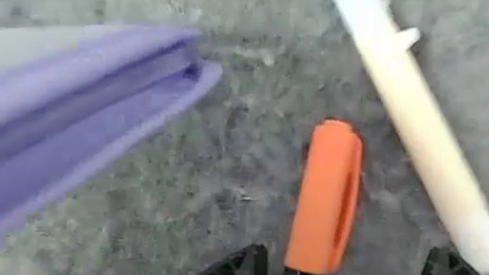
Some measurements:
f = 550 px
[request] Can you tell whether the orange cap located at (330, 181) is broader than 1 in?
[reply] no
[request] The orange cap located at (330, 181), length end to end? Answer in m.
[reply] 0.042 m
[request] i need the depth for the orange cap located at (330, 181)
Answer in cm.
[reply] 14.9 cm
